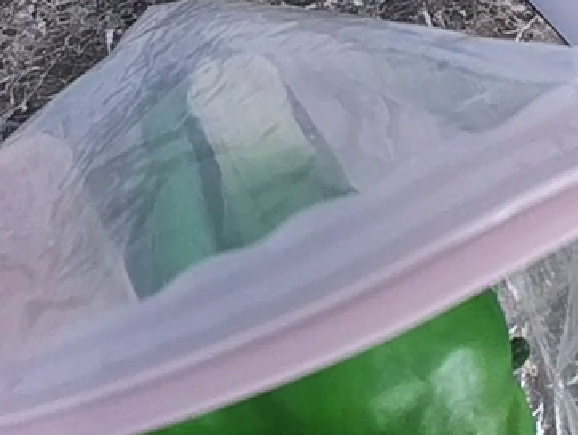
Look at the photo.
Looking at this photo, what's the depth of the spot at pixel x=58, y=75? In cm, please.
Roughly 32.4 cm
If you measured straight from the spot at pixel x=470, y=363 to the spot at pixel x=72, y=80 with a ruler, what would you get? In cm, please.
Roughly 31.9 cm
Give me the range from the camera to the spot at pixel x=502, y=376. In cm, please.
Roughly 8.0 cm
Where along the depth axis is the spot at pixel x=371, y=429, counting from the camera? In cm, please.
Roughly 7.4 cm
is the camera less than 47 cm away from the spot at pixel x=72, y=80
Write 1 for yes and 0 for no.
1
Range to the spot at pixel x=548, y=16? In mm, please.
Roughly 557 mm
